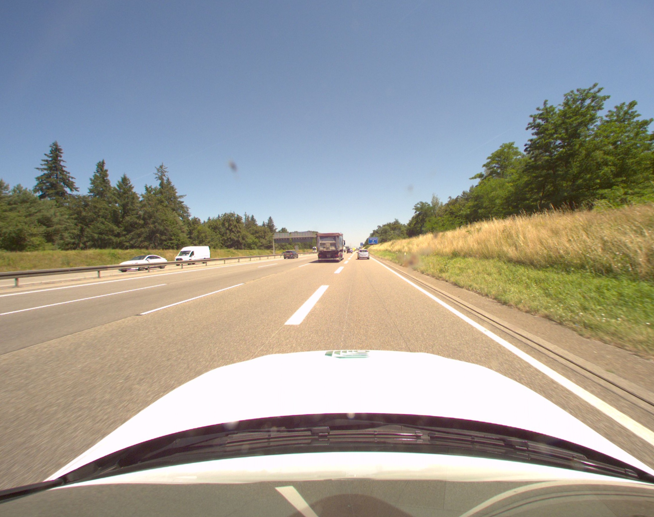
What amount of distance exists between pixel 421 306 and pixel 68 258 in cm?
4732

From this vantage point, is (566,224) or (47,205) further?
(47,205)

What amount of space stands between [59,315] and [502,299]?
1115 cm

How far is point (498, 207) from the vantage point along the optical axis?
3065 centimetres

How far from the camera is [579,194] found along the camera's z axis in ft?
76.8

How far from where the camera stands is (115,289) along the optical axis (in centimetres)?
1205

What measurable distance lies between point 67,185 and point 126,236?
35212 millimetres

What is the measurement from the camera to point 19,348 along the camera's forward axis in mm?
4891

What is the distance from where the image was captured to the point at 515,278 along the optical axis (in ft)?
27.7

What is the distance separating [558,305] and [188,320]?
8.05m

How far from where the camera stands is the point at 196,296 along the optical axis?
9434mm

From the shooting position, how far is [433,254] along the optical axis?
812 inches

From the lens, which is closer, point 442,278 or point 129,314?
point 129,314

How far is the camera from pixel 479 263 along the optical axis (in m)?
12.0

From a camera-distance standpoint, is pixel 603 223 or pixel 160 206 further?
pixel 160 206

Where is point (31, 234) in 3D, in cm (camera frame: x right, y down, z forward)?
(-5041, -418, 5034)

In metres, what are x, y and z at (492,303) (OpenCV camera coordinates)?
(4.35, 1.16, 6.96)

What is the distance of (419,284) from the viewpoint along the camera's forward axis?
11.2 meters

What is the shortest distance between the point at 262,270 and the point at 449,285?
44.4ft

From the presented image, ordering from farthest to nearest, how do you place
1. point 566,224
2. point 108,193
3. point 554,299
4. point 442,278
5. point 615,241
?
point 108,193 > point 442,278 > point 566,224 > point 615,241 > point 554,299

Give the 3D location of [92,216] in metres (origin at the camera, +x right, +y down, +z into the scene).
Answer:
(-63.33, -11.42, 78.41)

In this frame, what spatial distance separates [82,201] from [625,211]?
105809 millimetres

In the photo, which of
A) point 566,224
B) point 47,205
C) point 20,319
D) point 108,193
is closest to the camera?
point 20,319
